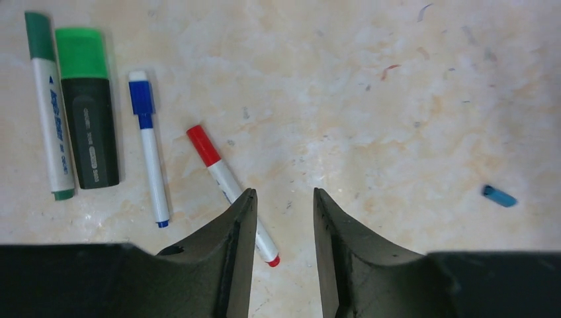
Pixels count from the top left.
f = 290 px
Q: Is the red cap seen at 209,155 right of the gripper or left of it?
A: left
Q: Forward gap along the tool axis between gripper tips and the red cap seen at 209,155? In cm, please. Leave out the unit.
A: 5.6
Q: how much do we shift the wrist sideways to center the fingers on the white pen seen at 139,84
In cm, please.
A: left 10.0
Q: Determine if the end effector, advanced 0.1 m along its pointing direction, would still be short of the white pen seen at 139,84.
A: No
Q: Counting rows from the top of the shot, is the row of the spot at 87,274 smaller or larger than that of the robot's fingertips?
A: Larger
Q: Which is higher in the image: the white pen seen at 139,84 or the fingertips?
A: The white pen seen at 139,84
